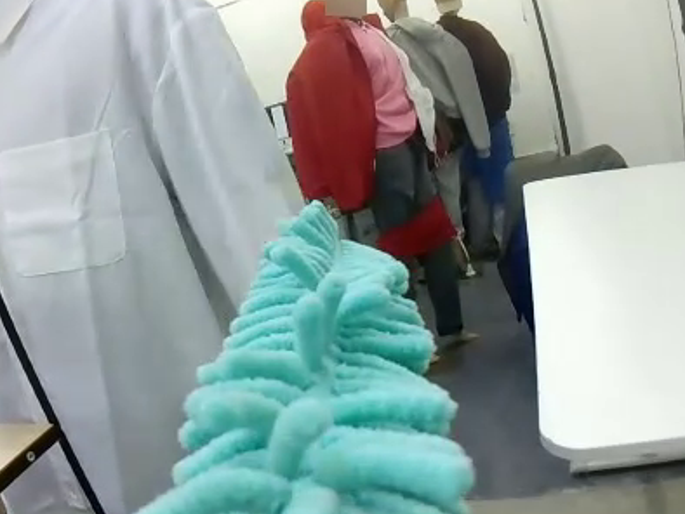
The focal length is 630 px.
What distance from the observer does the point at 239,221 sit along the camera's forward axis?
0.539m

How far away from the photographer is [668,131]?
3.276 m

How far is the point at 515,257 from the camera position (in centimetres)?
203.0

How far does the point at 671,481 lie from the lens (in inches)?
56.84

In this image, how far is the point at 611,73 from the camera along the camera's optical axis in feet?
10.751

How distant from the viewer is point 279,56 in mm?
4947

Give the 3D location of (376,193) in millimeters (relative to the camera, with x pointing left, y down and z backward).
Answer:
(-123, -229, -2245)

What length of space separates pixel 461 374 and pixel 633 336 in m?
1.673

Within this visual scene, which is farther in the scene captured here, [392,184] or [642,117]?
[642,117]

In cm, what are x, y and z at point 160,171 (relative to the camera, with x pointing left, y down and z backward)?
(17.7, -8.7, -59.6)

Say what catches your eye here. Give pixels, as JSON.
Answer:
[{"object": "duster", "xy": [317, 448]}]

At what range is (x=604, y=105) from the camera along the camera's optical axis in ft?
10.999

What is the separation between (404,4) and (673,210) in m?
2.186

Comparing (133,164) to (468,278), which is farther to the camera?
(468,278)

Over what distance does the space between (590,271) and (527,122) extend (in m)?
4.213

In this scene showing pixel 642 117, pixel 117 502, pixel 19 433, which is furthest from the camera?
pixel 642 117

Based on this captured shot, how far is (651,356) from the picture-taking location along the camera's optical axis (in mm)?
630

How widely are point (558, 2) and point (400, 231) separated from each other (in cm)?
195.9
